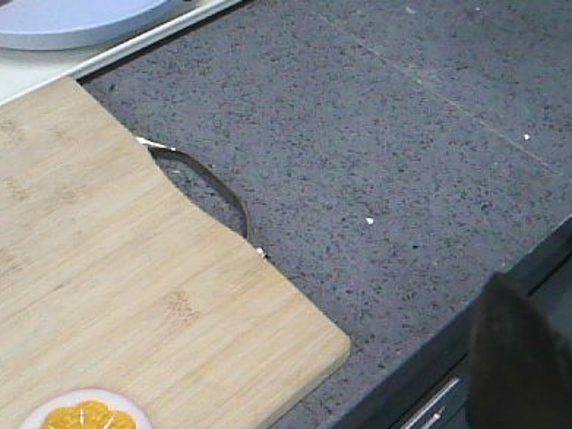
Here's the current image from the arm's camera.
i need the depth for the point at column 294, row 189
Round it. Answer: The point at column 294, row 189 lies at roughly 16 in from the camera.
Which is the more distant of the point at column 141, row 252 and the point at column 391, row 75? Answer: Between the point at column 141, row 252 and the point at column 391, row 75, the more distant from the lens is the point at column 391, row 75.
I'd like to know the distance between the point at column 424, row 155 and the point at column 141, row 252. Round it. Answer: From the point at column 424, row 155 to the point at column 141, row 252 it is 7 in.
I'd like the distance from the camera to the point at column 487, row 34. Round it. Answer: The point at column 487, row 34 sits 20 in from the camera.
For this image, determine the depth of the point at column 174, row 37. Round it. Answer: The image puts the point at column 174, row 37 at a depth of 19 in.
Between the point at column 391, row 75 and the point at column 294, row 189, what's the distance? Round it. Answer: Measured point to point, the point at column 391, row 75 and the point at column 294, row 189 are 5 in apart.
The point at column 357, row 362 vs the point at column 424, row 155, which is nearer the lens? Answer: Checking the point at column 357, row 362 against the point at column 424, row 155, the one with less depth is the point at column 357, row 362.
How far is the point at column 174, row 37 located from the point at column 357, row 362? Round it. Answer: The vector from the point at column 174, row 37 to the point at column 357, row 362 has a length of 10 in.
